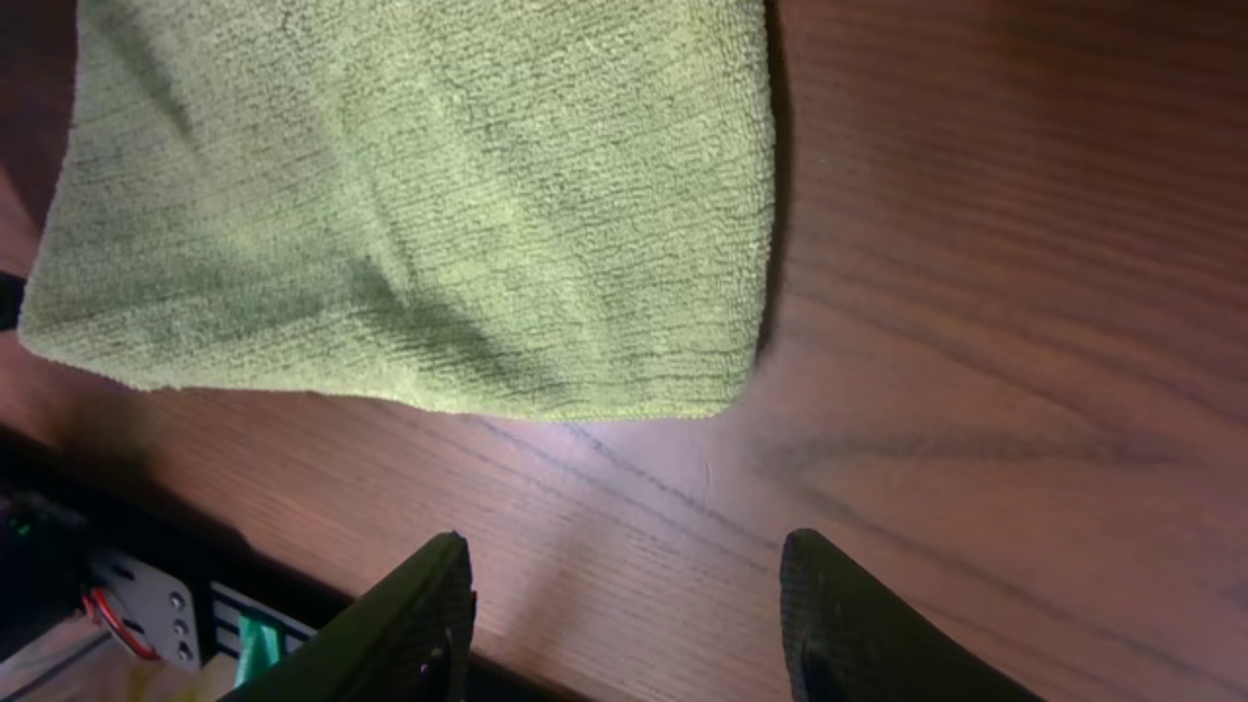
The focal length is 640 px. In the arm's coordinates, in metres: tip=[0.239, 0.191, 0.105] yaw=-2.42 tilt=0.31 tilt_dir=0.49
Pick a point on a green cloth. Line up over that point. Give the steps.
Green cloth: pixel (414, 203)
Where the gripper would land: (726, 342)
Gap right in the image: about -0.108 m
Gap up in the image: about 0.036 m
Image right, in the arm's axes = (cos(yaw), sin(yaw)) = (cos(-2.42), sin(-2.42)) = (-0.751, -0.661)
Image up, in the arm's axes = (-sin(yaw), cos(yaw)) = (0.661, -0.751)
Move = gap right * image right + gap up * image up = -0.108 * (-0.751, -0.661) + 0.036 * (0.661, -0.751) = (0.105, 0.044) m
Goal = tip + move = (0.239, 0.191) + (0.105, 0.044) = (0.344, 0.235) m
Length of the move = sqrt(0.105^2 + 0.044^2) = 0.114 m
Lined up already (within 0.02 m)? 0.114 >= 0.02, so no
